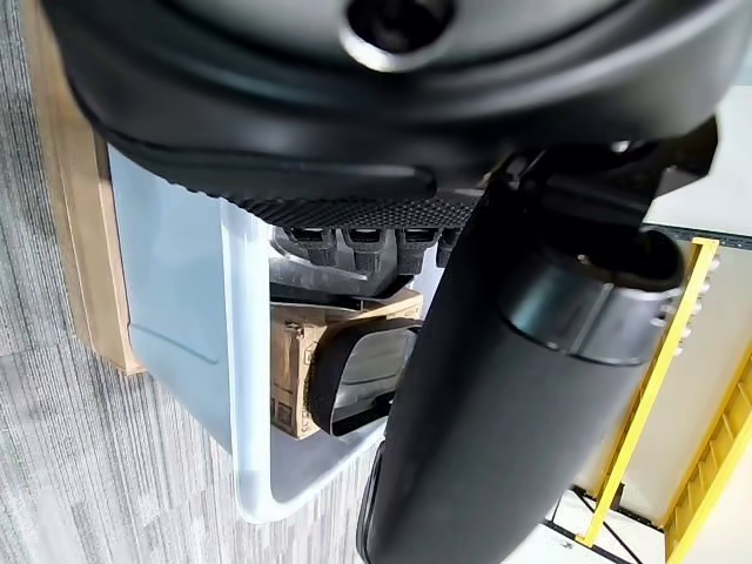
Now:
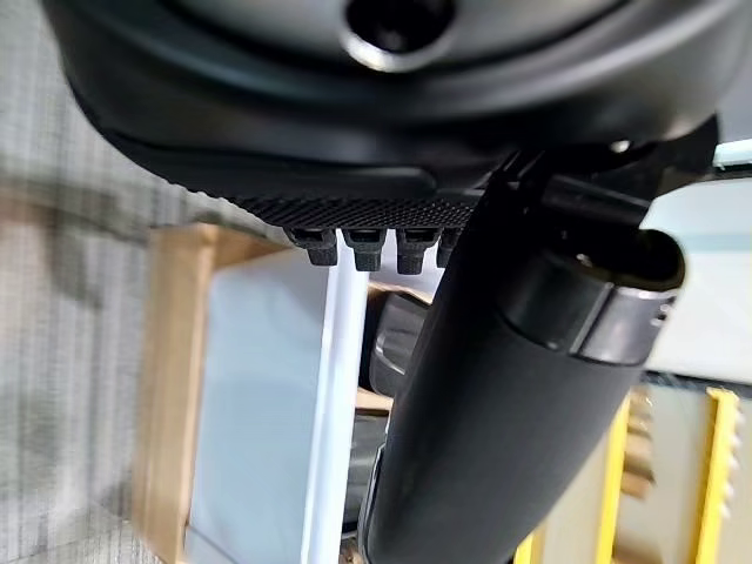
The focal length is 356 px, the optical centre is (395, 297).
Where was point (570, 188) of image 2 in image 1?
on the gripper
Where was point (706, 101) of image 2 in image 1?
on the gripper
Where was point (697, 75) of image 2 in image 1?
on the gripper
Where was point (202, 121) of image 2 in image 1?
on the gripper
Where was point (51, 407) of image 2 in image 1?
out of view
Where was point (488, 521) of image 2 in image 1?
on the gripper
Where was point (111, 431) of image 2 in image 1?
[42, 239]
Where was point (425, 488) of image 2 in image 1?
on the gripper
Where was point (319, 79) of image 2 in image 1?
on the gripper
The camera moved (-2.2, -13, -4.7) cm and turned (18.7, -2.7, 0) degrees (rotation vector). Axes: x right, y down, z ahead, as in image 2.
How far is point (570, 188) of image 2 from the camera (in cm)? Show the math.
Same point in image 1: it moves with the camera, so can't triangulate
Depth ≈ 5.3 cm
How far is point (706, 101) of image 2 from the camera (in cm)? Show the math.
Same point in image 1: it moves with the camera, so can't triangulate
Depth ≈ 4.8 cm
